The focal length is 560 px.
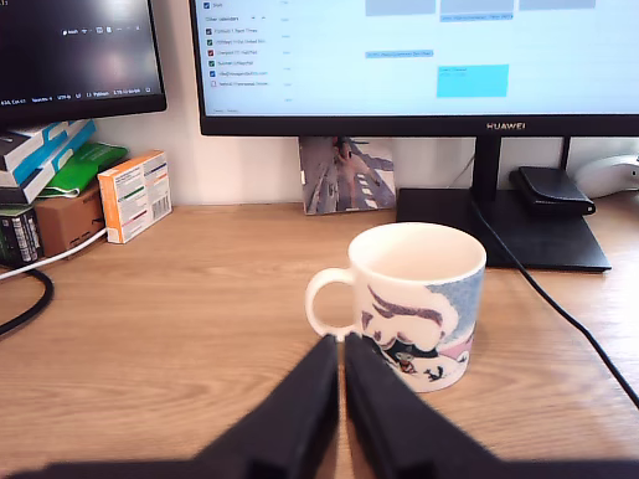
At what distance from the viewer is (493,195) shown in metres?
0.597

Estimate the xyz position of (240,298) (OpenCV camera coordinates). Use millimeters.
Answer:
(-65, 48, 458)

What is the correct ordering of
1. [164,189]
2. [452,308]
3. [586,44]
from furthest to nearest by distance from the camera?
[164,189], [586,44], [452,308]

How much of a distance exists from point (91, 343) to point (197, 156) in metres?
0.283

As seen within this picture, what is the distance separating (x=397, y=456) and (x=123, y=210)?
521 mm

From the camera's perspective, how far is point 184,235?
1.892 ft

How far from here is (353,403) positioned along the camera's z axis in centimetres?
10.7

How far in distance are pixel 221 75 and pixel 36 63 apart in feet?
0.535

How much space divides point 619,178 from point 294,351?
42.4 centimetres

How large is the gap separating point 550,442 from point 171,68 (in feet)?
1.625

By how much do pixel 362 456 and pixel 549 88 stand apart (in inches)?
16.35

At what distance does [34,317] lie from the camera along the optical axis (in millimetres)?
446

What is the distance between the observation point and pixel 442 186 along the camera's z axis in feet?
2.115

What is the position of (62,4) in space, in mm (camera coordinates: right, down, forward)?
(-223, -205, 483)

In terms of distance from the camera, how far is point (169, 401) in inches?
13.77

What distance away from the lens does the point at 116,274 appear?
504mm

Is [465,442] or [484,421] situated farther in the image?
[484,421]

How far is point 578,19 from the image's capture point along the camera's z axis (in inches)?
16.54

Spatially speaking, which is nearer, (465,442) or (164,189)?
(465,442)

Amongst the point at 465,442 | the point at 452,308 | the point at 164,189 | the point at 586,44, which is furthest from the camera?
the point at 164,189

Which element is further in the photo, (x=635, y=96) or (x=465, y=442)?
(x=635, y=96)

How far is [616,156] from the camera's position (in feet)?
1.974

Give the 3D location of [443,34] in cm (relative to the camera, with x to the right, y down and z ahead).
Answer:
(9.7, -16.2, 43.7)
